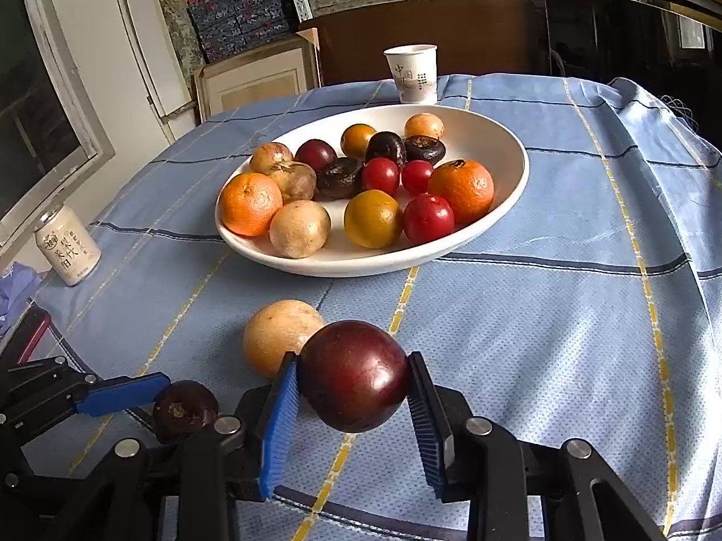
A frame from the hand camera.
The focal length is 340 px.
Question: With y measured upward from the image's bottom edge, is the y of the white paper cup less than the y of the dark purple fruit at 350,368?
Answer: No.

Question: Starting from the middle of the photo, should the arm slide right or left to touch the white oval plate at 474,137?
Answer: Right.

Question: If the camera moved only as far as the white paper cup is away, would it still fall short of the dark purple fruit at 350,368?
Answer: No.

